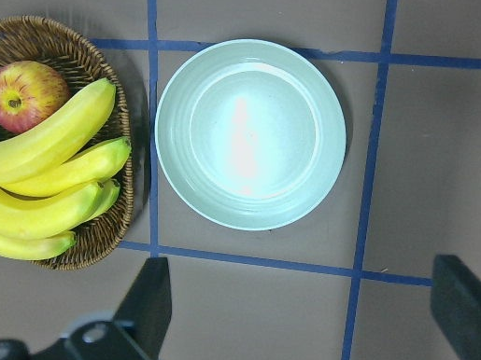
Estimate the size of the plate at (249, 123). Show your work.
Physical size ≈ 19.6 cm
Opposite edges: (250, 39), (250, 229)
Size in the image = 229 - 39 = 190 px
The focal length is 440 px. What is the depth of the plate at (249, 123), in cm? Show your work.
Distance from the camera = focal length * physical size / size in the image = 440 * 19.6 / 190 = 45.4 cm
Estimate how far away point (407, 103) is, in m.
0.43
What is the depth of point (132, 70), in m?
0.47
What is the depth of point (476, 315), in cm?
11.2
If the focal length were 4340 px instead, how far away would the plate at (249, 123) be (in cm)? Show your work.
Distance from the camera = focal length * physical size / size in the image = 4340 * 19.6 / 190 = 447.7 cm
